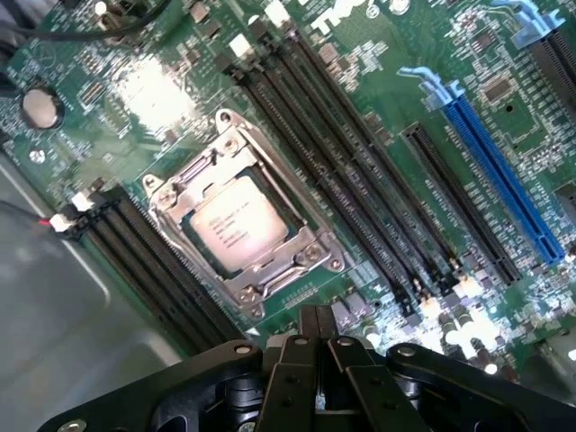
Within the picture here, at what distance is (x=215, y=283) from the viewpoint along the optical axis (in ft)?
0.668

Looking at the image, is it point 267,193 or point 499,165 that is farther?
point 267,193

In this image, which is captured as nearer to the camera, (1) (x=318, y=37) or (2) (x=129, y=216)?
(1) (x=318, y=37)

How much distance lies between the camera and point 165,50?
17.5cm

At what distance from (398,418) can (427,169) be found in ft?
0.392

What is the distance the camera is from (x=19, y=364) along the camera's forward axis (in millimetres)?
153

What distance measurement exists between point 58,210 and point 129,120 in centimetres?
7.5

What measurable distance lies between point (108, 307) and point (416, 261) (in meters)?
0.176

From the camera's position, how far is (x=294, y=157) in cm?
17.6

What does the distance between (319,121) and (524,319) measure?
148 millimetres

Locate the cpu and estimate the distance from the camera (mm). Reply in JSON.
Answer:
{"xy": [232, 225], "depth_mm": 186}

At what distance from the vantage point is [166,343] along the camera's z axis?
0.225m

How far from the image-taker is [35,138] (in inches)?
7.88

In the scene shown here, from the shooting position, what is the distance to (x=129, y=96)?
184 mm

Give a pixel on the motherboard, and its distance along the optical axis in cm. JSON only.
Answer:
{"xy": [378, 136], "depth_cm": 16.9}

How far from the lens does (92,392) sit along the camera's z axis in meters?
0.173

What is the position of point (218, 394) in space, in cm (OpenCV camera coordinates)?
(-1.9, 4.8, 9.7)

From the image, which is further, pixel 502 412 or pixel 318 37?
pixel 318 37

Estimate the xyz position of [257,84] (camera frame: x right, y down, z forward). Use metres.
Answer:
(-0.014, -0.065, 0.170)
